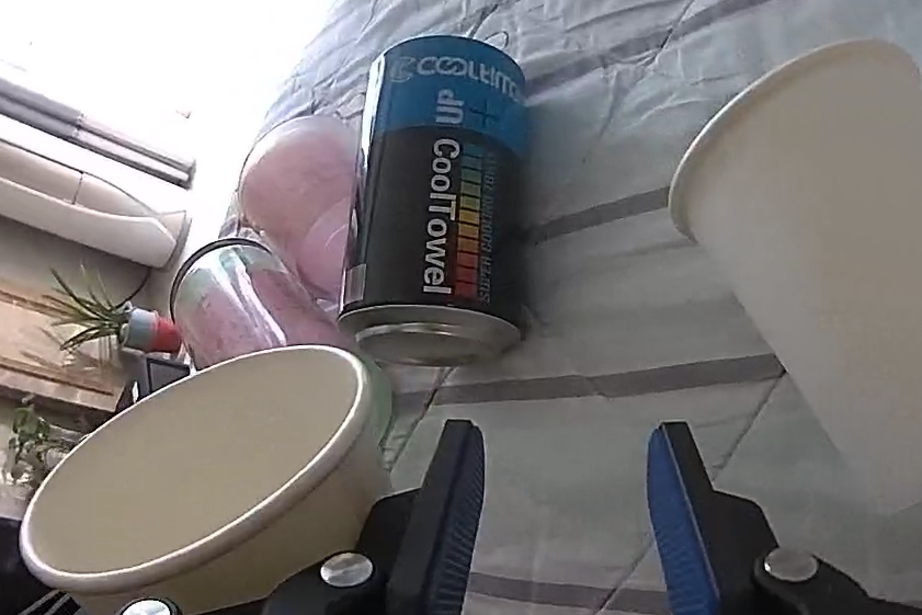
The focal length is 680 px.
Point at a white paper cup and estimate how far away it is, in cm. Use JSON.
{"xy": [846, 223], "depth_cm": 12.4}
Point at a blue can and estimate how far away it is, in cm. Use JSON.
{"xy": [433, 252], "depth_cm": 21.1}
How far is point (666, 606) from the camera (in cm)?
18.0
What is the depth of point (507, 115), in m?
0.246
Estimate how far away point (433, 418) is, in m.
0.261
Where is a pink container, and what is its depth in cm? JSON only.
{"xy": [238, 302], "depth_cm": 27.3}
